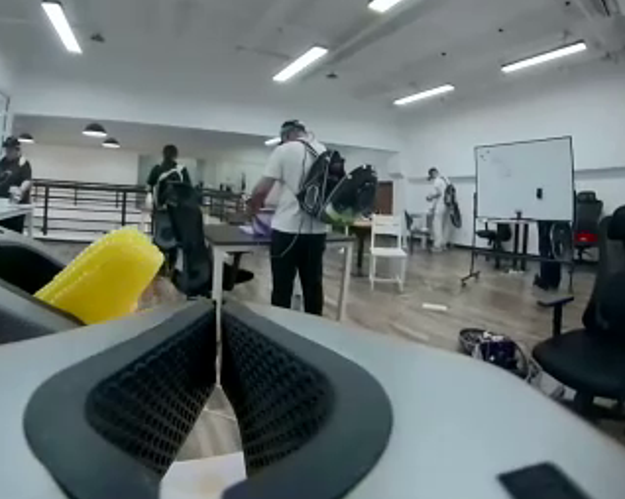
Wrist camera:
- Which of these is closer to the viewer: the spot at pixel (63, 171) or the spot at pixel (6, 55)?
- the spot at pixel (6, 55)
- Looking at this photo, what's the depth of the spot at pixel (435, 264)?
- roughly 489cm
- Between the spot at pixel (342, 16) and the spot at pixel (362, 124), which is at greater depth?
- the spot at pixel (362, 124)
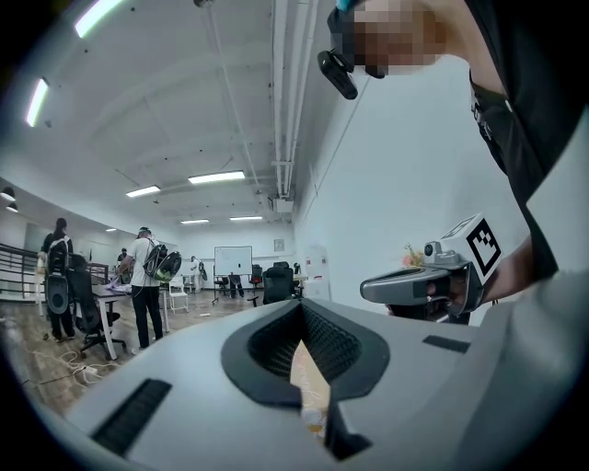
- Which of these is closer to the viewer: the spot at pixel (271, 168) or the spot at pixel (208, 213)?
- the spot at pixel (271, 168)
- Looking at this photo, what's the depth of the spot at pixel (406, 221)?
- roughly 59cm
- Between the spot at pixel (232, 195) and the spot at pixel (246, 146), which is at greater depth?
- the spot at pixel (232, 195)
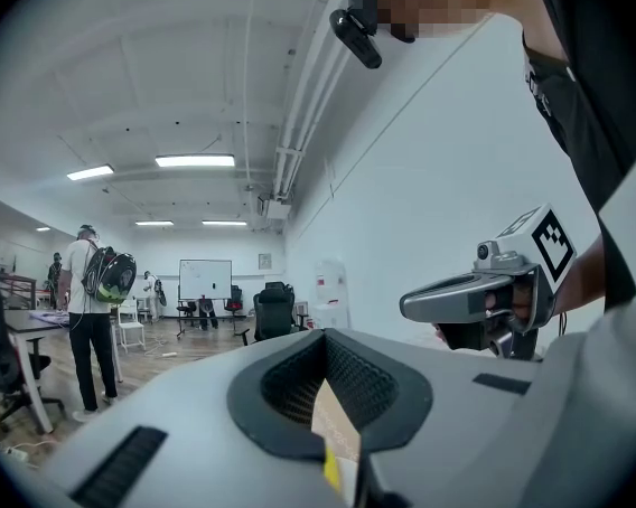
- Which of these is closer to the viewer: the spot at pixel (386, 215) or the spot at pixel (263, 167)?
- the spot at pixel (386, 215)
- Looking at this photo, what's the depth of the spot at pixel (251, 190)?
- roughly 285cm
- Between the spot at pixel (394, 135) and the spot at pixel (258, 111), which is at greater depth?
- the spot at pixel (258, 111)
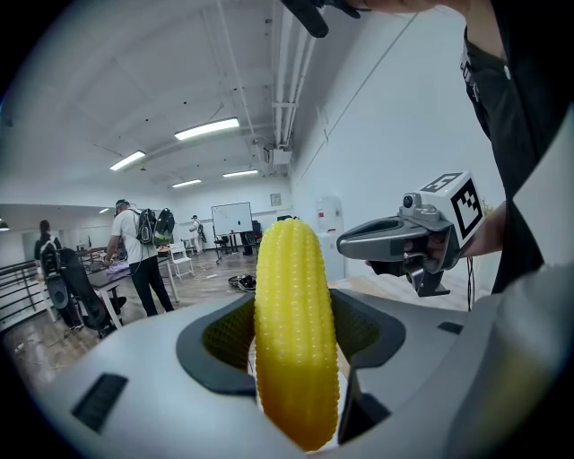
- Which of these is closer to the viewer: the spot at pixel (190, 212) or the spot at pixel (402, 146)?
- the spot at pixel (402, 146)
- Looking at this photo, what's the depth of the spot at pixel (192, 229)?
- roughly 478cm
- Between the spot at pixel (332, 156) and the spot at pixel (350, 141), which is at greater depth?
- the spot at pixel (332, 156)
